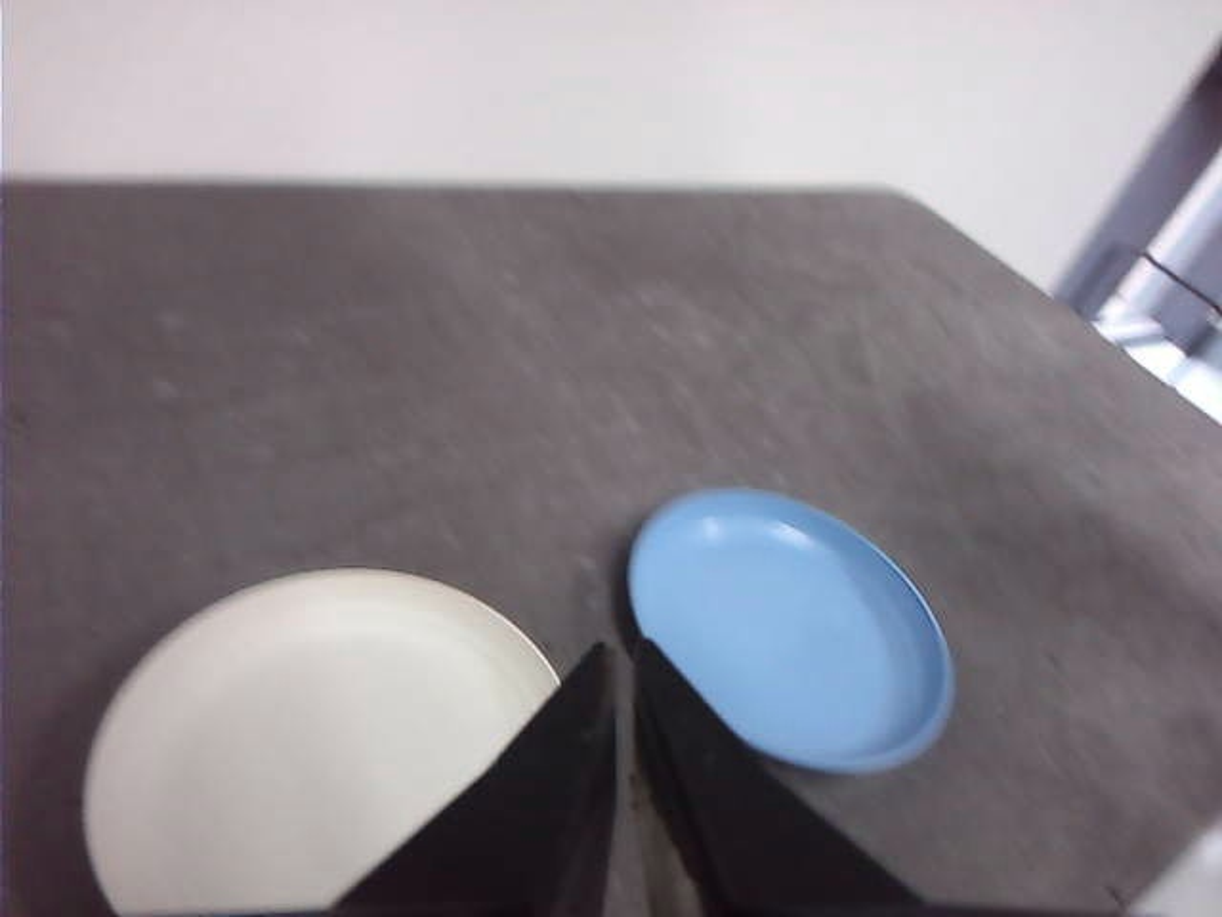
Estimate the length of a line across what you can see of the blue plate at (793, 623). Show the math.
Real size: about 20.1 cm
Edges: (671, 505), (919, 754)
Size in the image = sqrt((919 - 671)^2 + (754 - 505)^2) = 351 px
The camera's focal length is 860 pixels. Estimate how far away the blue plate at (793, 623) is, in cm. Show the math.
Depth = focal length * real size / size in the image = 860 * 20.1 / 351 = 49.2 cm
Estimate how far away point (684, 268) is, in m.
0.86
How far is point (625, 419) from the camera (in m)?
0.65
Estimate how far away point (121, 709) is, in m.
0.36
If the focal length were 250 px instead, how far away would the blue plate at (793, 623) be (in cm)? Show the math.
Depth = focal length * real size / size in the image = 250 * 20.1 / 351 = 14.3 cm
